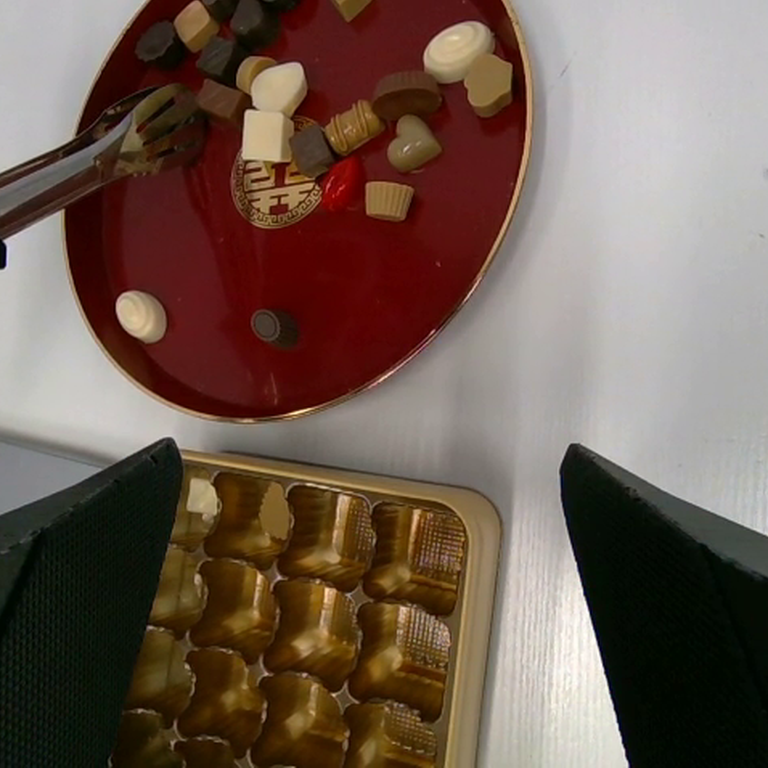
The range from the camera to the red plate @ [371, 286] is 34.1 cm.
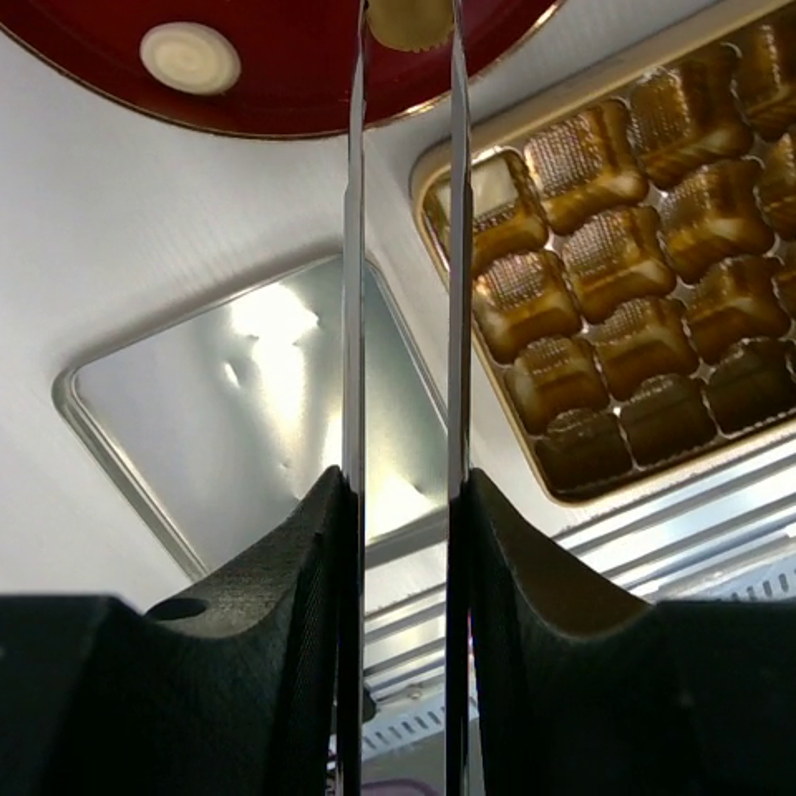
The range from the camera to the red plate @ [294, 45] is 27.1 cm.
